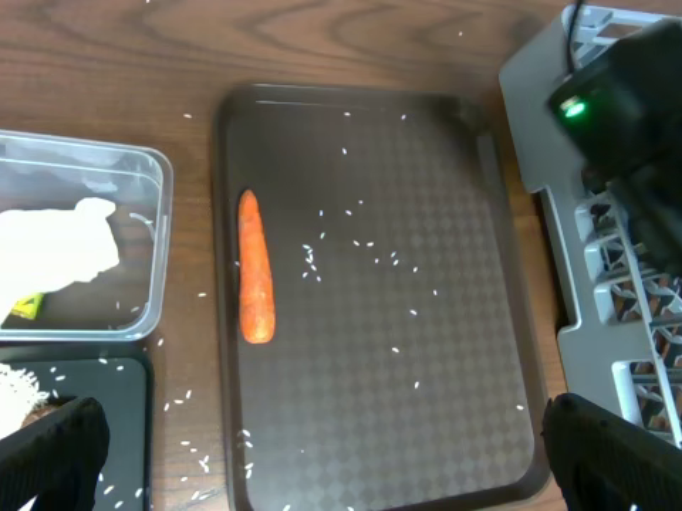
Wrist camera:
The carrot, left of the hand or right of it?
Aligning the TCP with the carrot requires a shift to the left.
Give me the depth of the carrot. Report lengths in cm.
The camera depth at the carrot is 37.9 cm.
